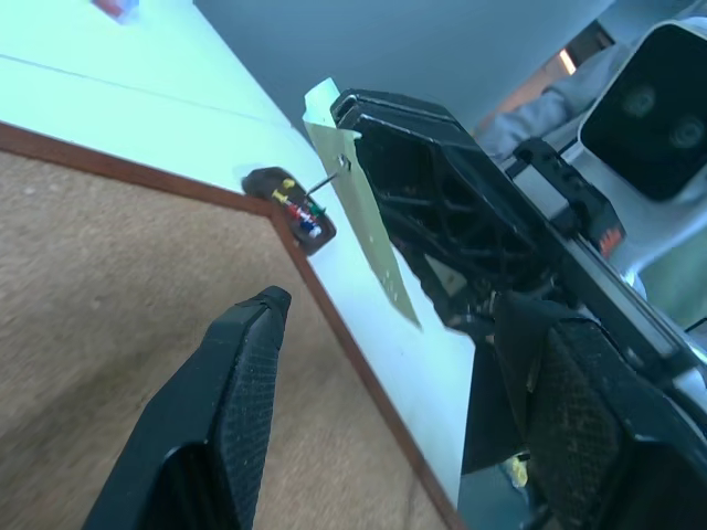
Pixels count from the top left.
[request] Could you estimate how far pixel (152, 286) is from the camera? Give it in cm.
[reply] Looks like 19.8 cm.
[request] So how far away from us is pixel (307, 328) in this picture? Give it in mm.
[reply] Around 279 mm.
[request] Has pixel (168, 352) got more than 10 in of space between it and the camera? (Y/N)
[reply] N
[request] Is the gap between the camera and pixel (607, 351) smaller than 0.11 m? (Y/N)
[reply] Y
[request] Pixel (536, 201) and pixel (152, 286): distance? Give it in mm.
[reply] Around 164 mm, point to point.
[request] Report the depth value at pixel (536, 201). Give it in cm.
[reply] Roughly 12.9 cm.
